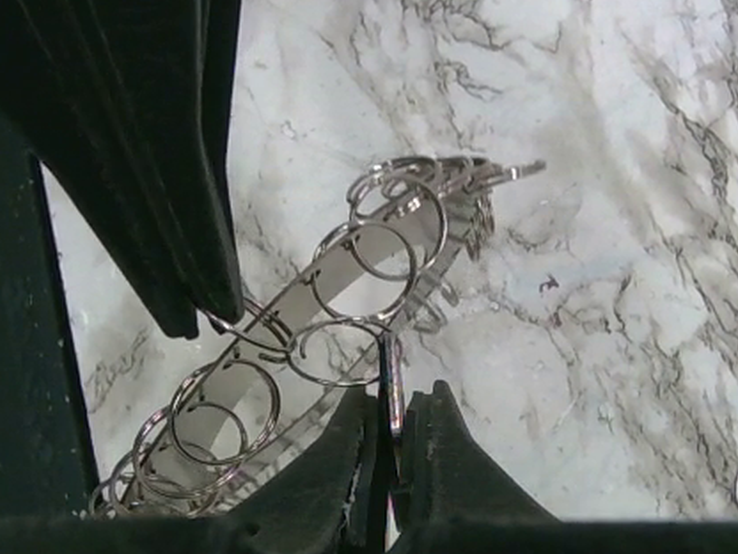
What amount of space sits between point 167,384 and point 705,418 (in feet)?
0.77

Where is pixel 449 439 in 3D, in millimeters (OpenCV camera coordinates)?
(12, 25, 104)

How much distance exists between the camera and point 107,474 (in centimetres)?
29.9

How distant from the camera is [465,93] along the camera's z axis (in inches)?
13.18

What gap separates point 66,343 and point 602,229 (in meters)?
0.24

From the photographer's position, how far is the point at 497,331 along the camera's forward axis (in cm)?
30.3

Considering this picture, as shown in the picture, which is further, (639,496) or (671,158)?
(671,158)

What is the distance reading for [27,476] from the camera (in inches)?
11.83

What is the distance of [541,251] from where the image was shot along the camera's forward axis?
0.31 metres

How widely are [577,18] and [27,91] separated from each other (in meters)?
0.31

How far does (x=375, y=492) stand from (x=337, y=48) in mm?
284

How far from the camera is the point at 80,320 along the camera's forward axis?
0.32 m

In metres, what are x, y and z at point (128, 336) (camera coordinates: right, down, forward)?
(-0.104, 0.026, 0.314)

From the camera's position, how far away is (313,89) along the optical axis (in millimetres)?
340

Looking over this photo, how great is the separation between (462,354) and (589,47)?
16.6cm

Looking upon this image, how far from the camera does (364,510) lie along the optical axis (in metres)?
0.09

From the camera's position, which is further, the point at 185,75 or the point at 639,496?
the point at 639,496

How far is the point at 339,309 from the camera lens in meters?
0.31

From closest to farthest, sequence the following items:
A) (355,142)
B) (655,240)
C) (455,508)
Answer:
(455,508)
(655,240)
(355,142)

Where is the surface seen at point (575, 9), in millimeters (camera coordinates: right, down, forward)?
(104, -134, 343)

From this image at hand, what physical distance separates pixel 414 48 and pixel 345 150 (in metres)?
0.06

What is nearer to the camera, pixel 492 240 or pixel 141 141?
pixel 141 141

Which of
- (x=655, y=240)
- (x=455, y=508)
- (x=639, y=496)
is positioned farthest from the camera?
(x=655, y=240)
